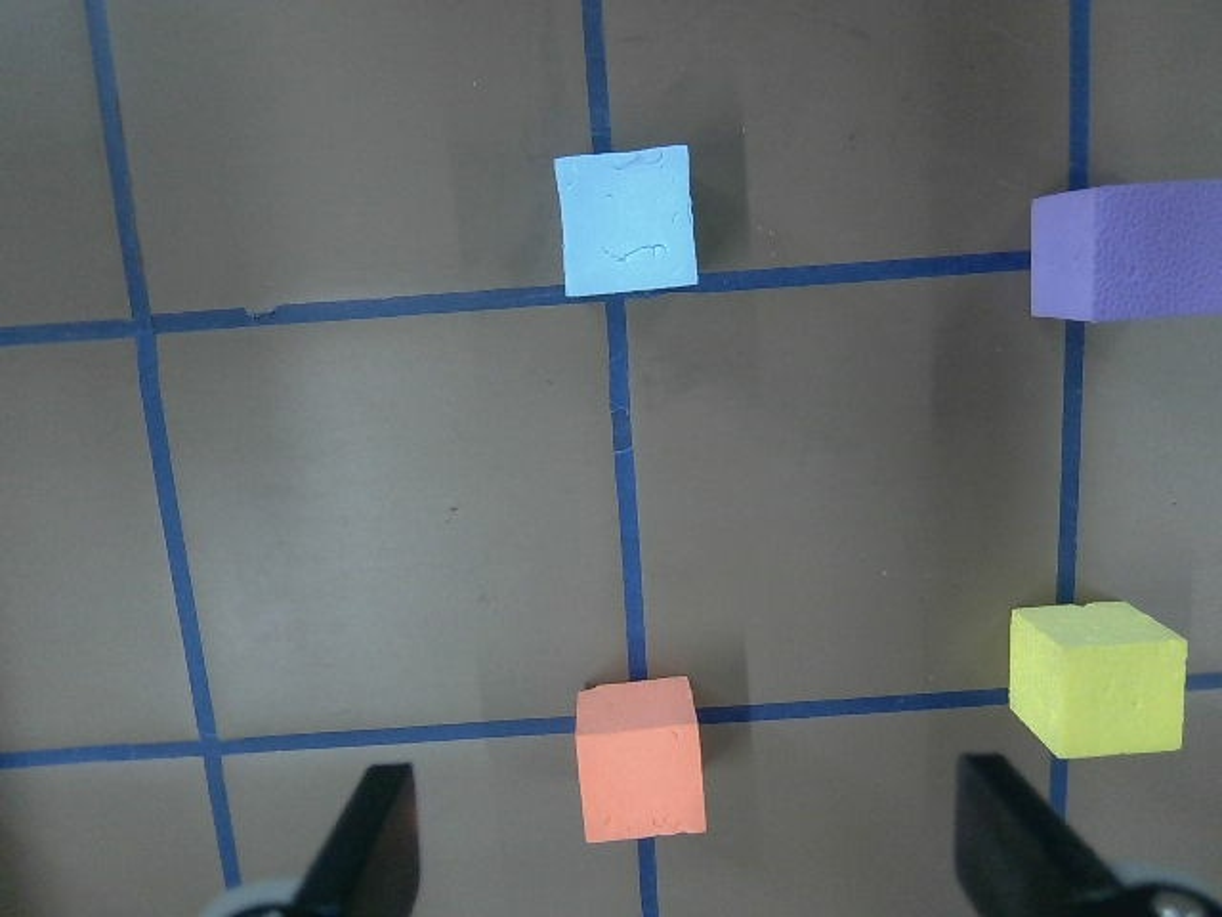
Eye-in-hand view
What's the minimum gripper opening that fits around the blue block at x=625, y=201? about 5.7 cm
i need the depth for the orange block at x=638, y=734 about 43.5 cm
Please estimate how far the blue block at x=625, y=201 lies from the orange block at x=638, y=734. about 25.4 cm
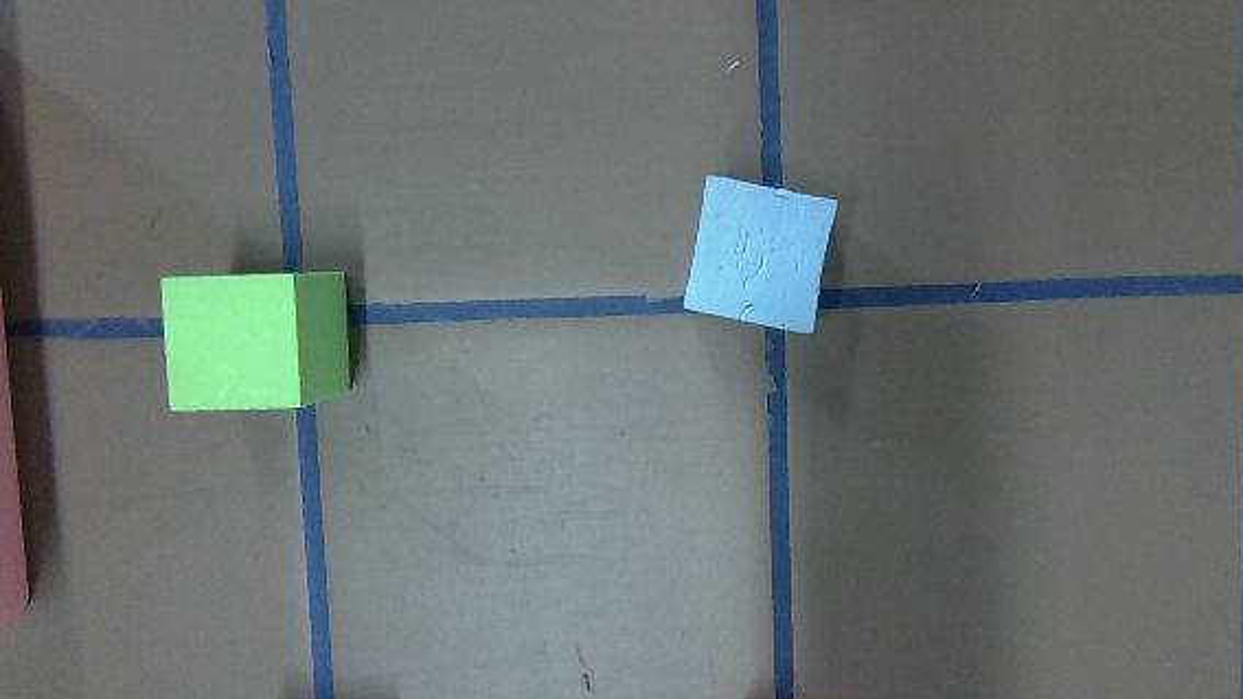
i need the depth for the blue block at x=761, y=237 about 45.9 cm
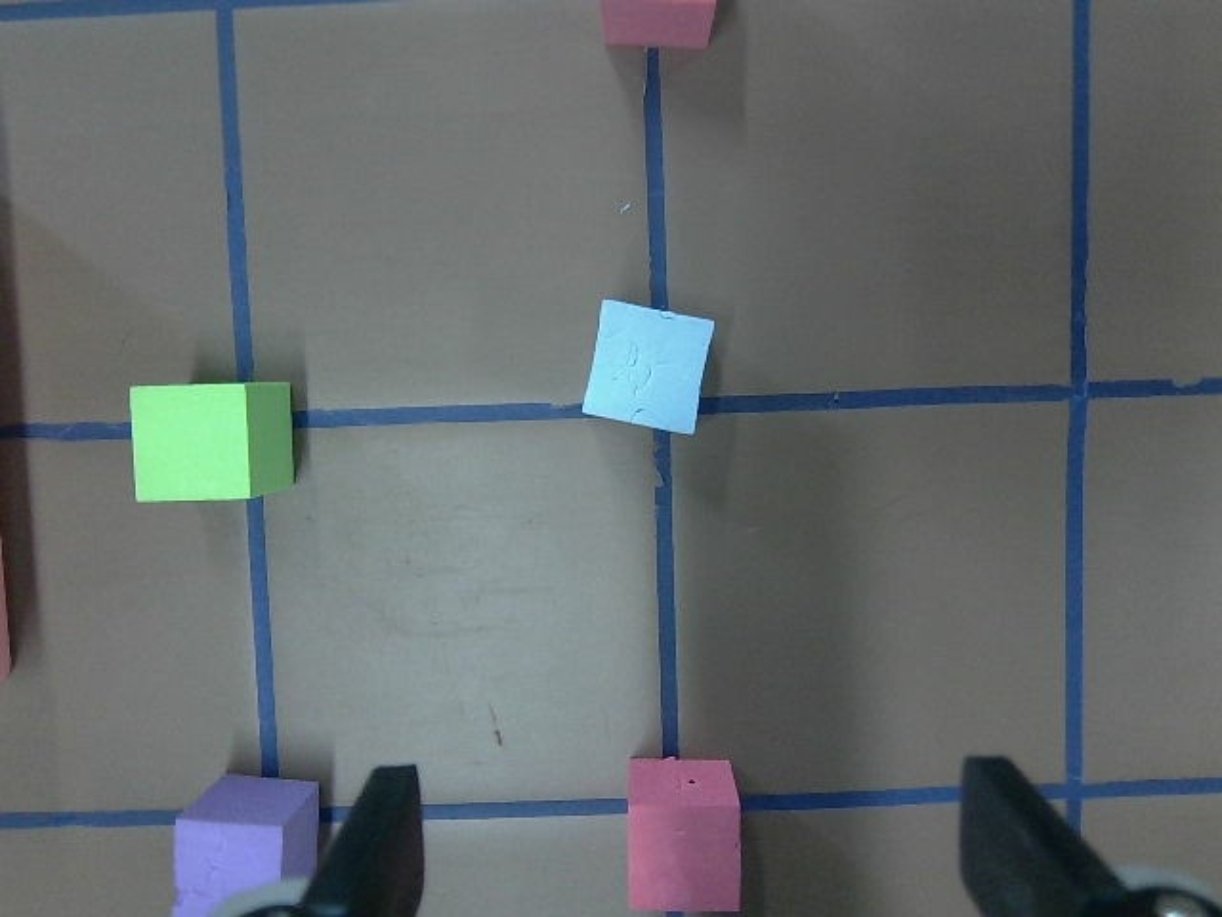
i need the depth for the blue block at x=652, y=352 about 45.6 cm
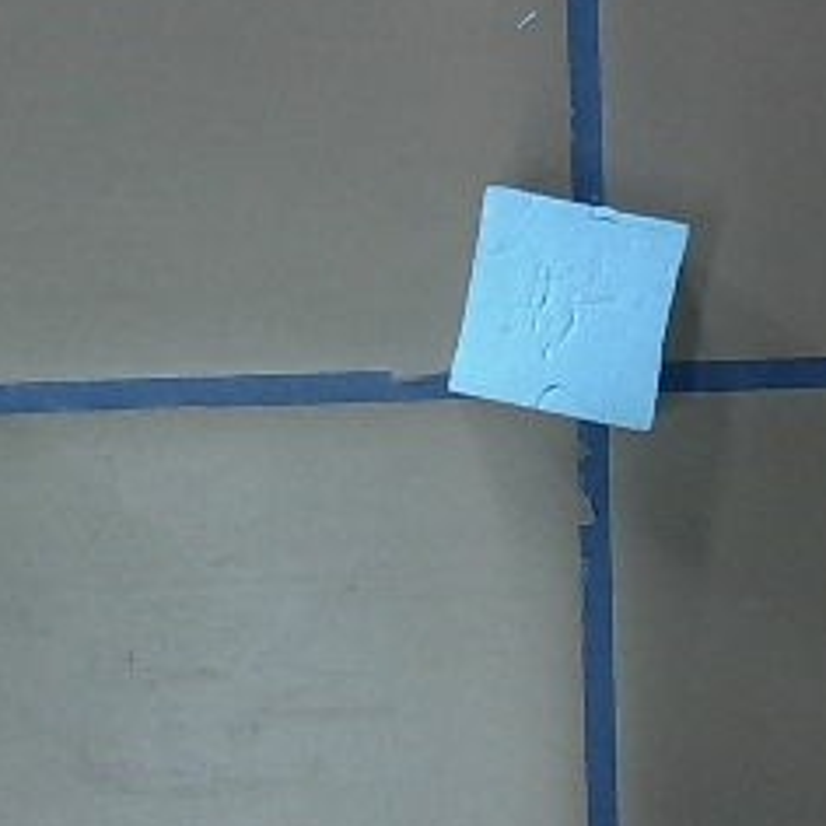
i need the depth for the blue block at x=568, y=306 about 46.1 cm
